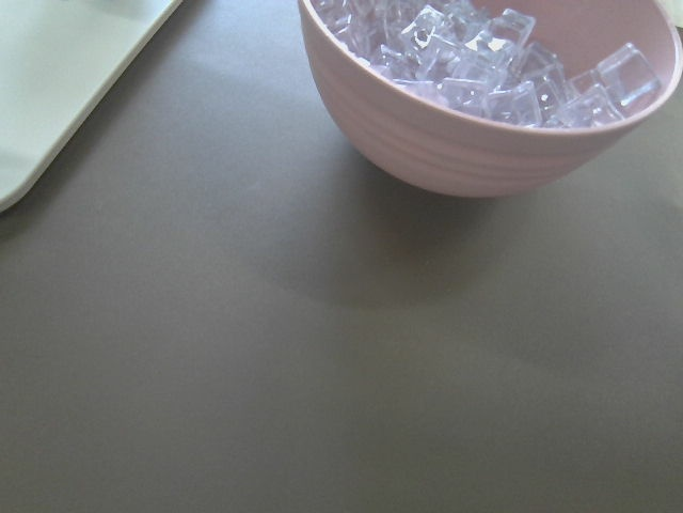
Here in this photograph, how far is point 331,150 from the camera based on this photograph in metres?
0.315

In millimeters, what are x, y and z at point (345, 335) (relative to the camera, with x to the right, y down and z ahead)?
(2, 38, 252)

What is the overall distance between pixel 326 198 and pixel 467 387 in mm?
132

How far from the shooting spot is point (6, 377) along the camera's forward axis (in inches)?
8.61

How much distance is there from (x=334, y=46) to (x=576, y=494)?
23.2cm

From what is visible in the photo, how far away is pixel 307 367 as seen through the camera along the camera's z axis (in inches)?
9.49

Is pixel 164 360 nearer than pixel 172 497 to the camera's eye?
No

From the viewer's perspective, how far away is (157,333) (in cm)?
23.9

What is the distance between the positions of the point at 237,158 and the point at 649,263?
26.0 centimetres

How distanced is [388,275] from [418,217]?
0.046m

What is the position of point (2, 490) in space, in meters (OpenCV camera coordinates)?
(-0.136, 0.092, 0.197)

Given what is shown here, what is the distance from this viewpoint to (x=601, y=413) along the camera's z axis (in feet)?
0.822

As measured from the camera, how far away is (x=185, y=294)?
25.1 centimetres

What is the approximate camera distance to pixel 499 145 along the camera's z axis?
0.212m

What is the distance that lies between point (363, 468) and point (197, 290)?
0.387 feet

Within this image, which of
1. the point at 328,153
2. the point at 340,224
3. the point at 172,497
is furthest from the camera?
the point at 328,153

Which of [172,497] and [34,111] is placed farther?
[34,111]

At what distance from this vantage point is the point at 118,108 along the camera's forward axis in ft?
1.008

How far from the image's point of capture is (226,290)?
0.255 meters

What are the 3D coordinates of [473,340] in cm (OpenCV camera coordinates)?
(6.9, 4.2, 26.1)

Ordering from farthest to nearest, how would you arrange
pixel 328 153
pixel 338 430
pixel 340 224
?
pixel 328 153 > pixel 340 224 > pixel 338 430

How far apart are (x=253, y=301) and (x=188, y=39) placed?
21.0 centimetres

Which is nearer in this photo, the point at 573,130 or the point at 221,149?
the point at 573,130
